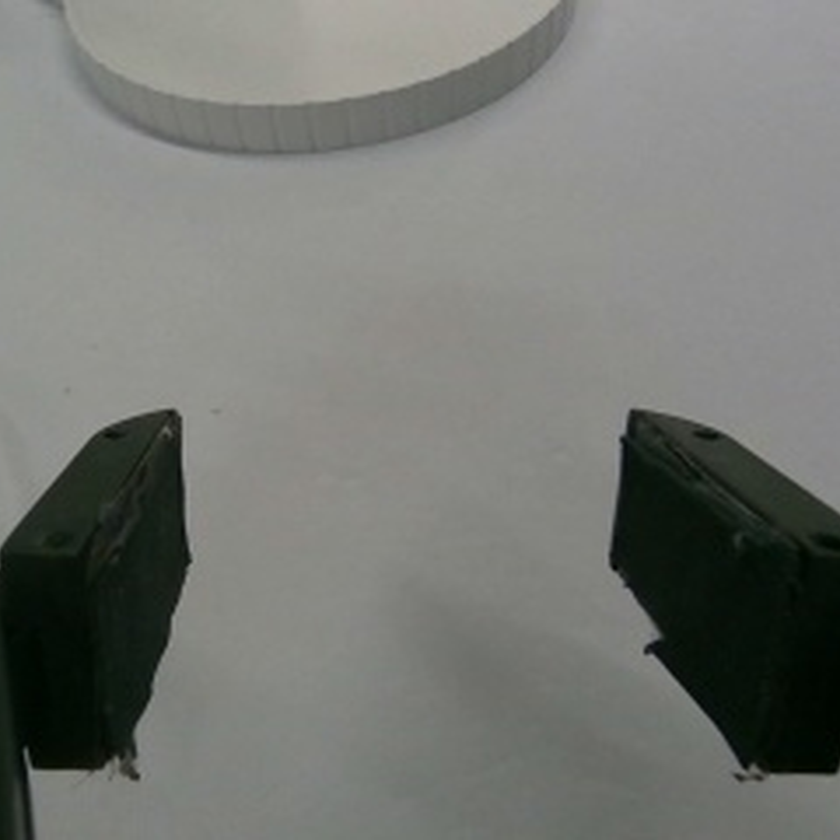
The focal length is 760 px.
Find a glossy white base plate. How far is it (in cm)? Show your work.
Pixel: (239, 75)
Opposite edges: (89, 75), (530, 75)
Size in the image = 530 − 89 = 441 px
True size ≈ 13.3 cm
Distance = focal length × true size ÷ size in the image = 760 × 13.3 ÷ 441 = 22.9 cm
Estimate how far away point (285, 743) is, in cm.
13.1
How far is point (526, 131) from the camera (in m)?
0.21
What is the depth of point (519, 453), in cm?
15.7
